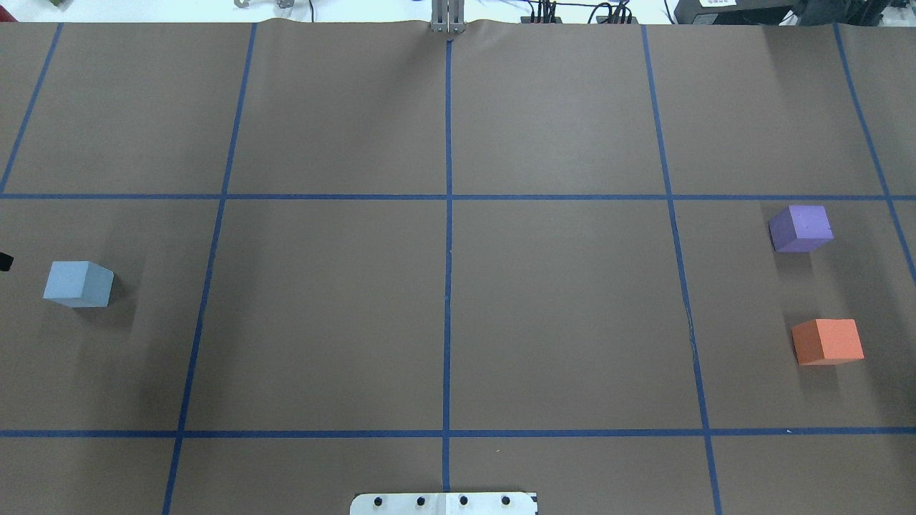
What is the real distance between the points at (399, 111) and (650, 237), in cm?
52.2
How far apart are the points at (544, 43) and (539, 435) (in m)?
0.760
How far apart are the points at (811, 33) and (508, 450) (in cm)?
104.1
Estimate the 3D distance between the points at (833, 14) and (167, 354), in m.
1.536
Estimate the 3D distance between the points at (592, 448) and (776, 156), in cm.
64.4
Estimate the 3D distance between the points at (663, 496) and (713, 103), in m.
0.723
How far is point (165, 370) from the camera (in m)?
0.789
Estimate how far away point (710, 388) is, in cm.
78.9
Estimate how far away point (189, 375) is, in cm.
78.5
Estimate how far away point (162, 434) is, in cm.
75.4
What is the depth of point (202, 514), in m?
0.713
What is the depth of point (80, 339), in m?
0.797
